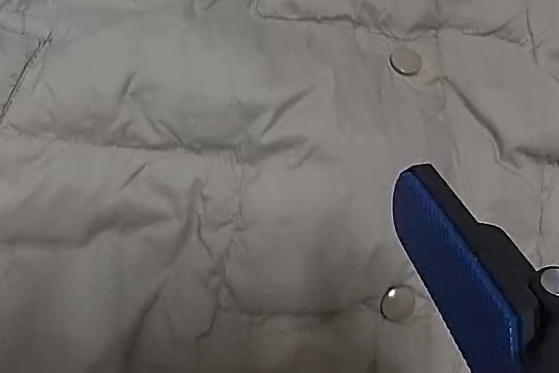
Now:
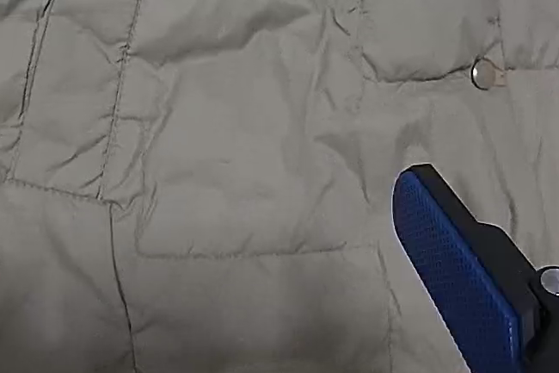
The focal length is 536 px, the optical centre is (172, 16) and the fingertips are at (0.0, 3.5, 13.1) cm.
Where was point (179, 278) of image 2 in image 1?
out of view
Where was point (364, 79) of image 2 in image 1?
[218, 309]
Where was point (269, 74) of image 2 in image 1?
[105, 284]
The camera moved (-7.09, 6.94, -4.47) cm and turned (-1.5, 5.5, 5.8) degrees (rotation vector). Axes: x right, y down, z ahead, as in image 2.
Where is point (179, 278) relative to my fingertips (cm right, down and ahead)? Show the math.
Same point in image 1: out of view, so can't triangulate
Depth by eye: about 17.5 cm
Right of the camera: about 0.3 cm
Down from the camera: about 9.3 cm
Offset = (right, down, depth) - fingertips = (0.3, 9.3, 17.5) - (0.0, 3.5, 13.1) = (0.3, 5.8, 4.4) cm
If I closed now, would that point be between the fingertips? no
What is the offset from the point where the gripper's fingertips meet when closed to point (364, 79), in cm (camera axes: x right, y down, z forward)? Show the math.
Same point in image 1: (218, 309)
Lens distortion: too large to triangulate
Depth by eye: about 21.4 cm
Right of the camera: about 8.1 cm
Down from the camera: about 2.7 cm
Offset = (right, down, depth) - fingertips = (8.1, 2.7, 21.4) - (0.0, 3.5, 13.1) = (8.1, -0.8, 8.3) cm
If I closed now, would that point be between the fingertips? no
